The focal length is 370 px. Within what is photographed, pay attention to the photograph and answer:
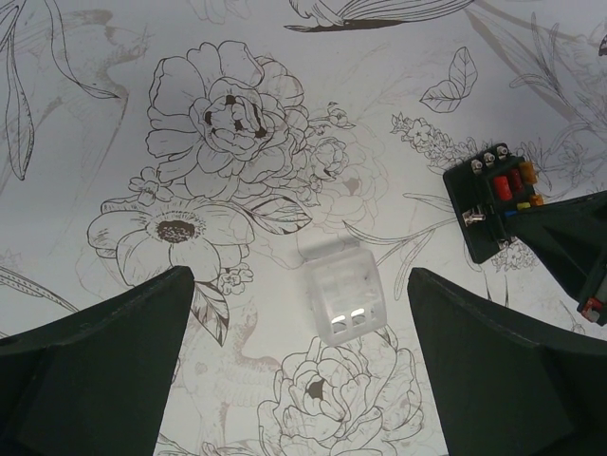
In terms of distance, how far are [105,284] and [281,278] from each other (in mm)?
111

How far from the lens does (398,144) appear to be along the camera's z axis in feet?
0.945

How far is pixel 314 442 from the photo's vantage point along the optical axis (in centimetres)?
27.6

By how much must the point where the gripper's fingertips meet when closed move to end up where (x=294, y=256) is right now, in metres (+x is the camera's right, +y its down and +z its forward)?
(-0.001, 0.001, 0.114)

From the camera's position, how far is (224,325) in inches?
9.84

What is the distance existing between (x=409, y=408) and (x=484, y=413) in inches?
9.56

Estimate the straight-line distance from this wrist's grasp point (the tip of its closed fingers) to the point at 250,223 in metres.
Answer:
0.109

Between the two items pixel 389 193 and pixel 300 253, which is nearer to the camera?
pixel 300 253

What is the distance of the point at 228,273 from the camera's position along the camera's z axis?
249 millimetres

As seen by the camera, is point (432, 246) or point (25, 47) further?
point (432, 246)

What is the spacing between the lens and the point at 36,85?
0.208m

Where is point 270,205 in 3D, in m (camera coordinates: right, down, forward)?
(-0.023, -0.016, 0.257)

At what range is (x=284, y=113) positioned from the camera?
10.11 inches

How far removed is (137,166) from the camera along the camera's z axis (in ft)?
0.746

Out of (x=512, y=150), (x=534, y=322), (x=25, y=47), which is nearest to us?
(x=534, y=322)

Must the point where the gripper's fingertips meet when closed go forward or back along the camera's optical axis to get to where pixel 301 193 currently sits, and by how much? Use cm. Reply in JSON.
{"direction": "forward", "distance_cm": 11.4}

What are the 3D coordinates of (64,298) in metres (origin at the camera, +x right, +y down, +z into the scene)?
(-0.142, 0.041, 0.218)

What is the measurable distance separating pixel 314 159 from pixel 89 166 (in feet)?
0.470

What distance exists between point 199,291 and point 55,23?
177mm

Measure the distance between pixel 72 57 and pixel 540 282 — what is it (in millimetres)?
409

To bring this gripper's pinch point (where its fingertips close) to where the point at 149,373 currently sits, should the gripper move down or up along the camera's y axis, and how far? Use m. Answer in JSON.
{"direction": "down", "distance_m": 0.024}

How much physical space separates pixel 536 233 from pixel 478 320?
0.223 m

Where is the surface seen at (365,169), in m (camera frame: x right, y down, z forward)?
(0.046, -0.045, 0.280)

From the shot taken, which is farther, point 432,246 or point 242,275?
point 432,246

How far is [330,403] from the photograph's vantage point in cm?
27.9

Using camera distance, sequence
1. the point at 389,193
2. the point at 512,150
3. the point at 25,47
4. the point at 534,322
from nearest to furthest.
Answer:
1. the point at 534,322
2. the point at 25,47
3. the point at 389,193
4. the point at 512,150

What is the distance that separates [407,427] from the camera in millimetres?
303
